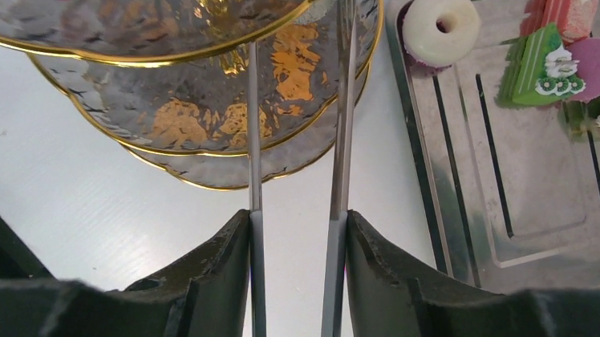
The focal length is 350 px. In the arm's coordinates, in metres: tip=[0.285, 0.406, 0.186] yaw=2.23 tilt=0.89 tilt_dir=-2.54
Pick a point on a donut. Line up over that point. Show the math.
Donut: pixel (441, 22)
Where the gripper would land: (287, 194)
Gap right in the picture: about 0.140 m
Gap up in the picture: about 0.158 m
Picture right, in the arm's axes = (cos(yaw), sin(yaw)) = (cos(2.23), sin(2.23)) = (-0.612, 0.790)
Picture up, in the arm's axes = (-sin(yaw), cos(yaw)) = (-0.790, -0.612)
Move = gap right * picture right + gap up * picture up = 0.140 * (-0.612, 0.790) + 0.158 * (-0.790, -0.612) = (-0.211, 0.014) m
Goal = tip + move = (0.285, 0.406) + (-0.211, 0.014) = (0.074, 0.420) m
Distance to move = sqrt((-0.211)^2 + 0.014^2) = 0.211 m
Lined up before moving (within 0.02 m)? 0.211 >= 0.02, so no
